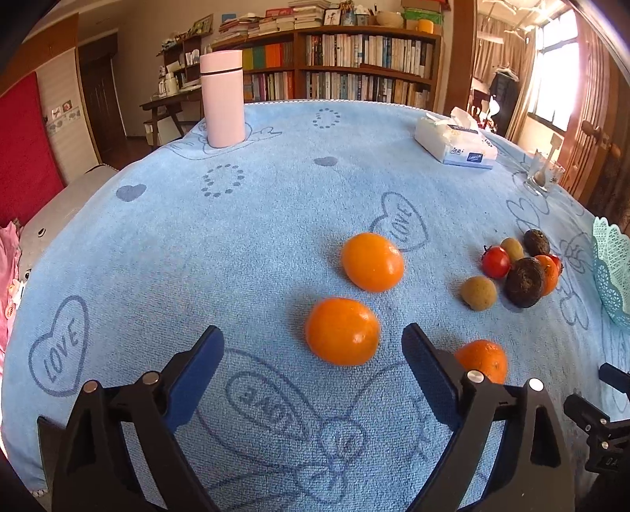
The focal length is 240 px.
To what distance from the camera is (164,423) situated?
45 mm

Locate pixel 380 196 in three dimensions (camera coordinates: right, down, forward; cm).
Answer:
(6.9, -6.4, 23.5)

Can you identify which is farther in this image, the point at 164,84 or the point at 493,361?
the point at 164,84

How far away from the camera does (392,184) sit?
250 millimetres

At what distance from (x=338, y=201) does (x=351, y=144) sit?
0.144 meters

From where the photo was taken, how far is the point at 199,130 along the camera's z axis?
14.30 inches

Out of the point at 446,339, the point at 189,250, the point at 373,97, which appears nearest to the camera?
the point at 446,339

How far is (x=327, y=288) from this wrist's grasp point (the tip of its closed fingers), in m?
0.038

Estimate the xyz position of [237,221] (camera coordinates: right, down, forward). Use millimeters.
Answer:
(-65, -33, 202)

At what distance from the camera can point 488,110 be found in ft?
6.196

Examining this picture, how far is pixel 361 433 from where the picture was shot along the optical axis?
0.336 ft

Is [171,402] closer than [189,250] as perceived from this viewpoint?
Yes

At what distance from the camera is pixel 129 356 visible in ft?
0.360

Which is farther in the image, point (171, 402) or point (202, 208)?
point (202, 208)

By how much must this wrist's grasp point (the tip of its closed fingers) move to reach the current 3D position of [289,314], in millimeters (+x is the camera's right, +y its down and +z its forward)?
(-14, 0, 19)

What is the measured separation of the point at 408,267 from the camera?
17.8cm

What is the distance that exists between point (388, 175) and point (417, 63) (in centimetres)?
114.1

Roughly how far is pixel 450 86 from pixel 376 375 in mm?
1497

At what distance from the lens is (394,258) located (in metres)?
0.150

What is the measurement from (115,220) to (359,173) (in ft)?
0.848

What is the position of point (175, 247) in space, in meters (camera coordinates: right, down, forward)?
(-0.110, -0.010, 0.172)

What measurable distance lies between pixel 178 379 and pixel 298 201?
0.619 ft

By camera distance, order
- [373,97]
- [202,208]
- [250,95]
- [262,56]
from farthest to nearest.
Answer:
[250,95] → [262,56] → [373,97] → [202,208]

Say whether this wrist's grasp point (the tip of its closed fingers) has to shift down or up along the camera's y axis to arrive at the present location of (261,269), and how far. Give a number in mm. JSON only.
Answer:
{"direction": "up", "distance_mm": 28}

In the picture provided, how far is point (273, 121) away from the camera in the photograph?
386 mm

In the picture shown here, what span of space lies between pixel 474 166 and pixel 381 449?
39.3cm

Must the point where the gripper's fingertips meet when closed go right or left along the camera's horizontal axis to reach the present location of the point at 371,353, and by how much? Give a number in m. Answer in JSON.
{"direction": "right", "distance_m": 0.032}
